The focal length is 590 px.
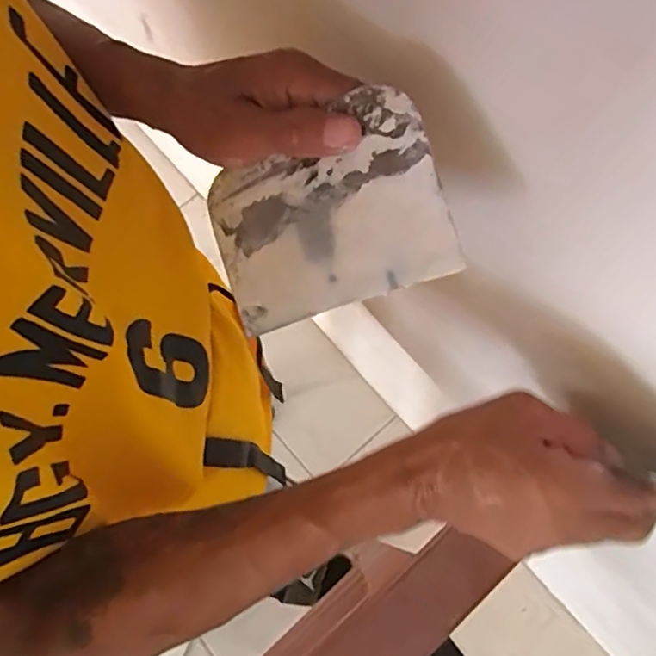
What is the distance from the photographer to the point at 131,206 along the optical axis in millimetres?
364

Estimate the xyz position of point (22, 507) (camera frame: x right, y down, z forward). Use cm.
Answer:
(-14.2, 8.3, 27.4)

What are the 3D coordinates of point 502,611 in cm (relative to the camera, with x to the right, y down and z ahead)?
(36.7, 59.7, 124.2)

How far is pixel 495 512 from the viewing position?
29.3 centimetres

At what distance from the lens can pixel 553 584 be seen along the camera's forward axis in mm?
1226

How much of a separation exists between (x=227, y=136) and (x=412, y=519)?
0.22 meters

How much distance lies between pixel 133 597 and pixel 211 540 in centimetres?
4.8

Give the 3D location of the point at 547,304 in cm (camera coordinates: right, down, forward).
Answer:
(12.9, -1.4, 34.8)

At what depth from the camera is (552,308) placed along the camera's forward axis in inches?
13.60

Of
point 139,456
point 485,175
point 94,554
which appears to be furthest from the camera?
point 139,456

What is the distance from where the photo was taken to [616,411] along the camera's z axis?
0.34 meters

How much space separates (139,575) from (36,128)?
9.12 inches

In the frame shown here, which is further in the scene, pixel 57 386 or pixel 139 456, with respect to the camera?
pixel 139 456

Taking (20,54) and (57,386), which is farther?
(57,386)

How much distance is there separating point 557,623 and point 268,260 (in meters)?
1.23

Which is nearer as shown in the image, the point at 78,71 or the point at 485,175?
the point at 485,175

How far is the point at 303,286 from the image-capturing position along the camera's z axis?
31.4 cm

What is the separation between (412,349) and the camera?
1.800ft

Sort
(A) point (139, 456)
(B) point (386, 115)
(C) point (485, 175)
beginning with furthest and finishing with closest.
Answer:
(A) point (139, 456)
(C) point (485, 175)
(B) point (386, 115)

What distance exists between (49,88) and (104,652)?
28.7 cm

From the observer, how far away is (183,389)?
40.3 cm

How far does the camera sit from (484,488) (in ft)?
0.95

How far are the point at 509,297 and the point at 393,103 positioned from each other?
15.8 centimetres
